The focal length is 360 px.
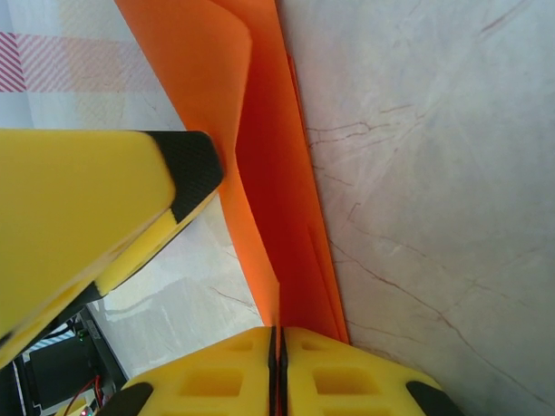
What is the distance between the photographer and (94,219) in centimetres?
6.1

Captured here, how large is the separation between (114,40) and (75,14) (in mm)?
79

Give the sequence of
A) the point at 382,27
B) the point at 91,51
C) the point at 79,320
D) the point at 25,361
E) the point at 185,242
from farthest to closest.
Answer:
the point at 79,320, the point at 25,361, the point at 91,51, the point at 185,242, the point at 382,27

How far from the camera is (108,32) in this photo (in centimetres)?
17.4

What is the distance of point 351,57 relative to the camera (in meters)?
0.067

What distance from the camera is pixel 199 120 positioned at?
0.107 m

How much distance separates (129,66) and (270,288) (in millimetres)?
127

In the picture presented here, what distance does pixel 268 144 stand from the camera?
0.085 m

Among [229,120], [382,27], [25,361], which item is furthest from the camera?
[25,361]

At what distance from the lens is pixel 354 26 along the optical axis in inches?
2.57

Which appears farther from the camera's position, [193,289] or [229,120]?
[193,289]

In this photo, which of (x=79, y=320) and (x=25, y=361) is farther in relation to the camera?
(x=79, y=320)

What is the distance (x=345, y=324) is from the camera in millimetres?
82

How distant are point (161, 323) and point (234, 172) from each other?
0.139m

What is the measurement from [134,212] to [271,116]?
0.124 ft

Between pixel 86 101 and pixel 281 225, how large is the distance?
214mm

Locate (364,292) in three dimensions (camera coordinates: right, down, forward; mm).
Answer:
(18, 18, 76)

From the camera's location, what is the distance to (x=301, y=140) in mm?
79

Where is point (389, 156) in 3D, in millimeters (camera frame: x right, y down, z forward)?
(20, -9, 65)

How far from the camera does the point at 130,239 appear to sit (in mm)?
67

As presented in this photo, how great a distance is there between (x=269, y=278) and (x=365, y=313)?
0.089 ft

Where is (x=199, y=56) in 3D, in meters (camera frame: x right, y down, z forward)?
(-0.021, -0.041, 0.097)

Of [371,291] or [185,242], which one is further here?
[185,242]
